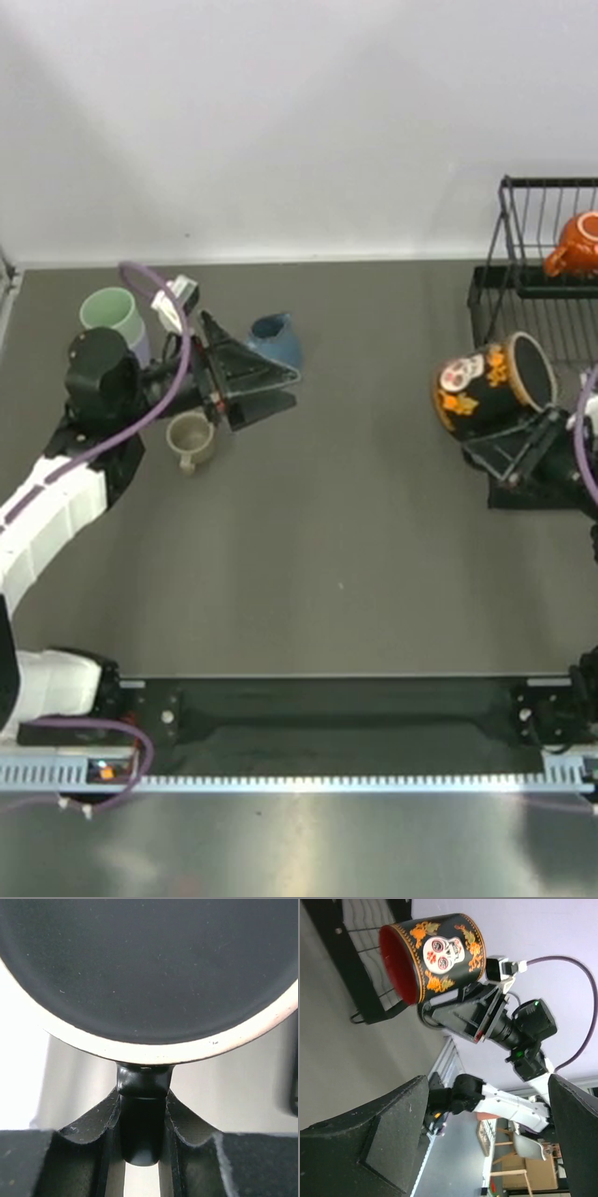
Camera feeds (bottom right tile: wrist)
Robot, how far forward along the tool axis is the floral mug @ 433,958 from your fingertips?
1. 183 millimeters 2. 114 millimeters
1. 183 millimeters
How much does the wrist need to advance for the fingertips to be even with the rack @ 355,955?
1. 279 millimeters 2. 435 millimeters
1. 279 millimeters
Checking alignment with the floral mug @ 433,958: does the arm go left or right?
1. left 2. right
1. left
